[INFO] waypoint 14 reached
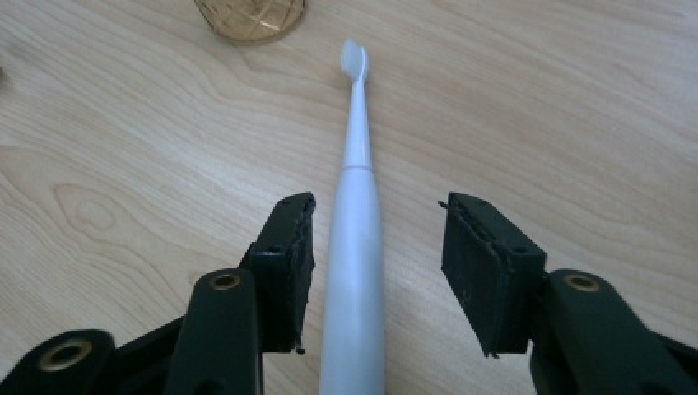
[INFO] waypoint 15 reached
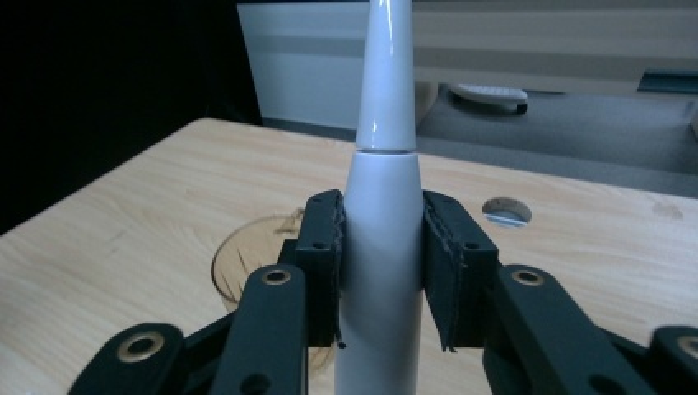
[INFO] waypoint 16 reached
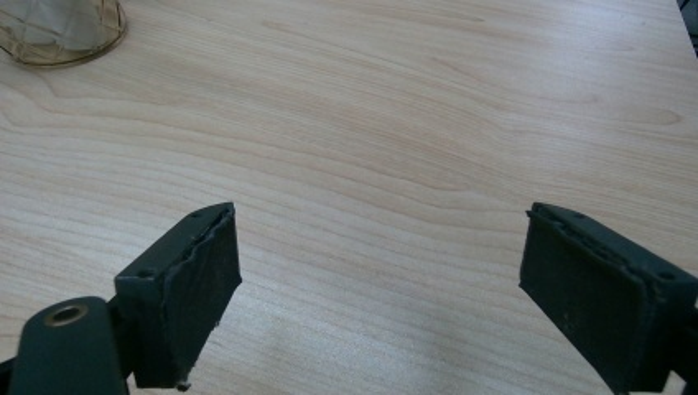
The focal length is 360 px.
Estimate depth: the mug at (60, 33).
about 19.4 centimeters

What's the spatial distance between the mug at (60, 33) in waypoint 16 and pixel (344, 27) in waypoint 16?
about 16.3 centimeters

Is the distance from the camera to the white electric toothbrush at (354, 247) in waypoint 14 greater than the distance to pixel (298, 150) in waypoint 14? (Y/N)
N

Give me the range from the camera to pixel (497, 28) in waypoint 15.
about 115.2 centimeters

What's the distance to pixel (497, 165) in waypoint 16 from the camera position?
about 17.3 centimeters

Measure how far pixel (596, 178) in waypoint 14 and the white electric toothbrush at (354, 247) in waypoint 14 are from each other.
about 12.8 centimeters

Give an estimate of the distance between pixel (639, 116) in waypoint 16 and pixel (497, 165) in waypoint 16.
about 9.5 centimeters

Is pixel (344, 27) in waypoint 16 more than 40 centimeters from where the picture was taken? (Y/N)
N

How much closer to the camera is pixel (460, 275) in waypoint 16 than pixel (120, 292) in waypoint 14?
2.9 centimeters

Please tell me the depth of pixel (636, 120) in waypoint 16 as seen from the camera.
about 19.3 centimeters

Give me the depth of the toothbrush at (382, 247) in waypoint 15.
about 9.1 centimeters

